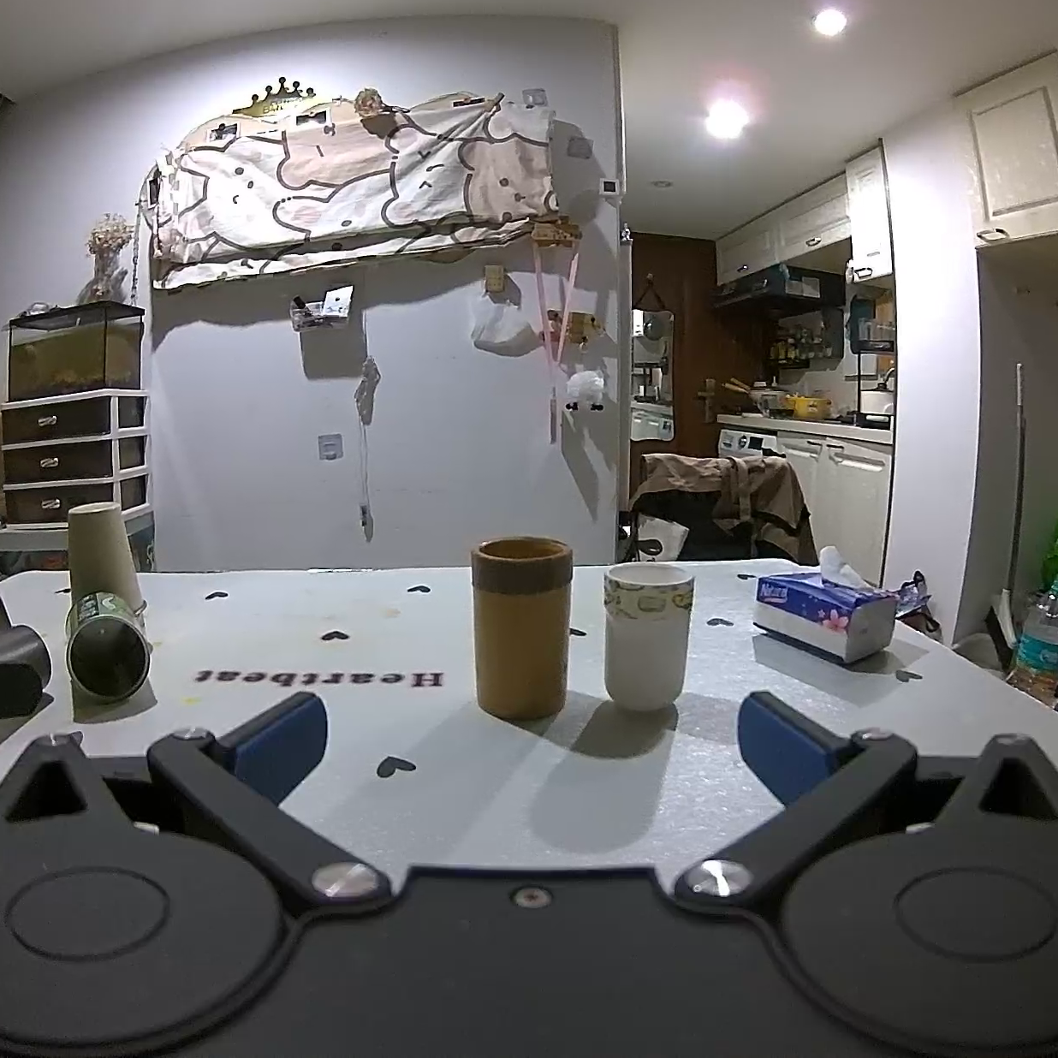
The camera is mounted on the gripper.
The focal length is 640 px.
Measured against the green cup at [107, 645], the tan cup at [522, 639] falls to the right in the image.
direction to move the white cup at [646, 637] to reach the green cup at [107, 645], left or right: left
